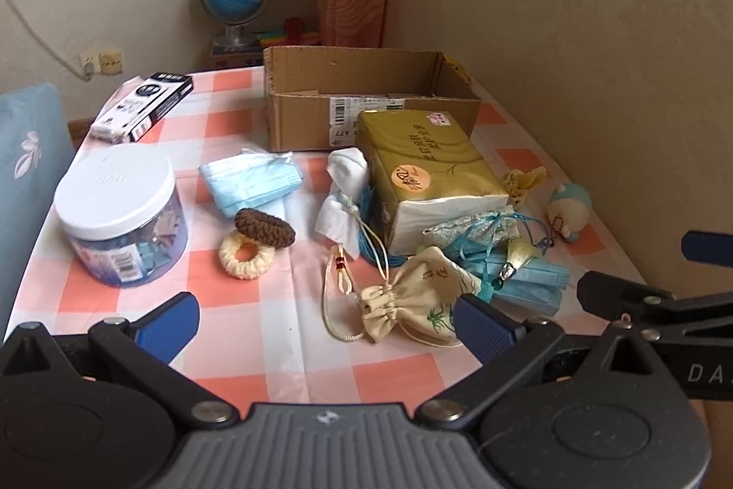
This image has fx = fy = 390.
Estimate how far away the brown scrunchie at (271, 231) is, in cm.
30.2
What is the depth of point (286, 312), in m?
0.266
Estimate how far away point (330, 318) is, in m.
0.264
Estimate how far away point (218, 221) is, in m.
0.329
